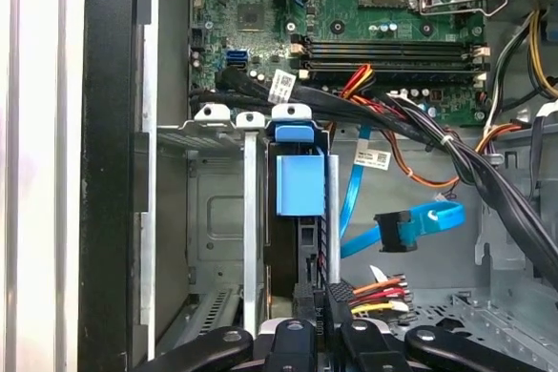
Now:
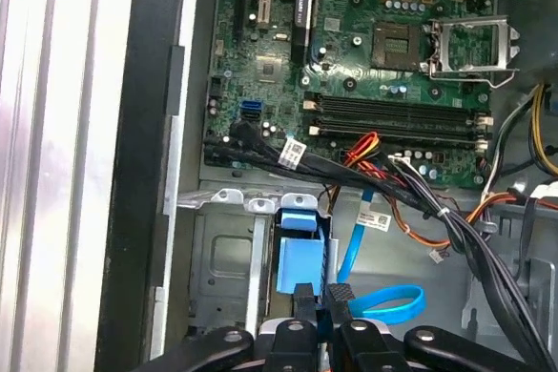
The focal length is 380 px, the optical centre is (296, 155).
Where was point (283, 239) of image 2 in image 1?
[279, 157]
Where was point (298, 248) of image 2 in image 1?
[295, 165]
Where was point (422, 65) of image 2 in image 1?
[410, 1]
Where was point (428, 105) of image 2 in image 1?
[421, 42]
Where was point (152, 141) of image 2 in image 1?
[123, 51]
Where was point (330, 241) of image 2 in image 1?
[329, 158]
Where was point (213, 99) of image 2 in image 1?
[195, 52]
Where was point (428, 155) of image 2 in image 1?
[425, 92]
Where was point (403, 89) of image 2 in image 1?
[393, 26]
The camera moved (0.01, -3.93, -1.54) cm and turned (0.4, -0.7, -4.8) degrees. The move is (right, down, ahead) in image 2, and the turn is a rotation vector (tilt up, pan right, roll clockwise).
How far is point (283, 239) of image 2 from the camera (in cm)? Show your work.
Match in image 1: (279, 157)
Lens distortion: small
Without the rotation = (279, 157) rotated by (-0.4, 0.7, 4.8) degrees = (283, 158)
Disparity in y = 158 - 239 = -81 px
Pixels from centre = 158 - 155 = 3 px
Depth = (focal length * move down - pixels from centre * move ahead) / disparity = (380 * (-3.93) - 3 * (-1.54)) / (-81) = (-1493.4 - (-4.62)) / (-81) = -1488.78 / (-81) = 18.4 cm
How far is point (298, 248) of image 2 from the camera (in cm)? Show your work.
Match in image 1: (295, 165)
Lens distortion: small
Without the rotation = (295, 165) rotated by (-0.4, 0.7, 4.8) degrees = (299, 168)
Disparity in y = 168 - 248 = -80 px
Pixels from centre = 168 - 155 = 13 px
Depth = (focal length * move down - pixels from centre * move ahead) / disparity = (380 * (-3.93) - 13 * (-1.54)) / (-80) = (-1493.4 - (-20.02)) / (-80) = -1473.38 / (-80) = 18.4 cm
